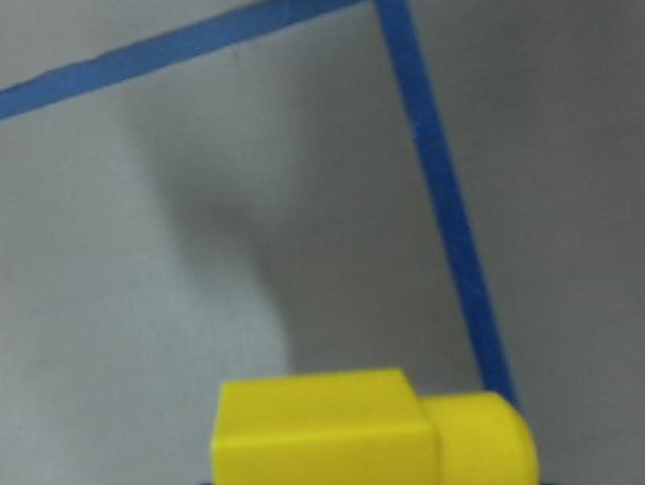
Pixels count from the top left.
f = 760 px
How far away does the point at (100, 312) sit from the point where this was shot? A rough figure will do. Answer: Seen from the camera, the point at (100, 312) lies at a depth of 257 millimeters.
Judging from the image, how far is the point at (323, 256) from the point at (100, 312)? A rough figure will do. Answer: The point at (323, 256) and the point at (100, 312) are 78 millimeters apart.
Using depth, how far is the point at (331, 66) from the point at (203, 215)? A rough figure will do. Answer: The actual distance between the point at (331, 66) and the point at (203, 215) is close to 65 millimeters.
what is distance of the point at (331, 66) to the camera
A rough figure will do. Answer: The point at (331, 66) has a depth from the camera of 245 millimeters.
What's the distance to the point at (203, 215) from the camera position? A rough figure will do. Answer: Looking through the camera, the point at (203, 215) is about 253 millimeters away.
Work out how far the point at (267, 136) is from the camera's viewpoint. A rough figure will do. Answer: The point at (267, 136) has a depth from the camera of 249 millimeters.
